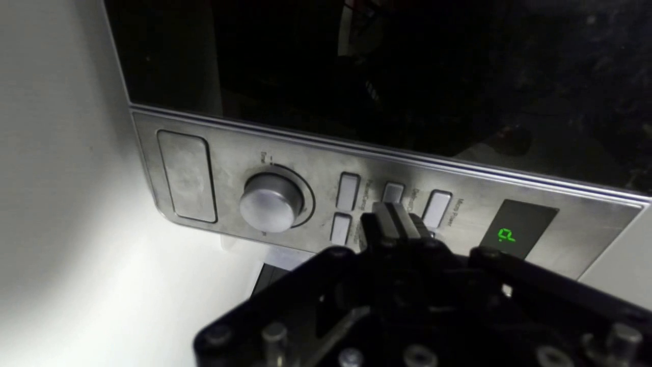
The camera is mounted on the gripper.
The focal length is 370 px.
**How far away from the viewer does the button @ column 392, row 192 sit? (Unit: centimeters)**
approximately 17.9 cm

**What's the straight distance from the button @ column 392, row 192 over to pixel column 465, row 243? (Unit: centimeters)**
approximately 4.8 cm

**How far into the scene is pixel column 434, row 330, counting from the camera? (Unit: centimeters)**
approximately 8.1 cm

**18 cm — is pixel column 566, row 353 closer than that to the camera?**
yes

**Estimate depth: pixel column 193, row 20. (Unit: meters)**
approximately 0.147 m

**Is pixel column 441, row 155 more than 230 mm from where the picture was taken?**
no

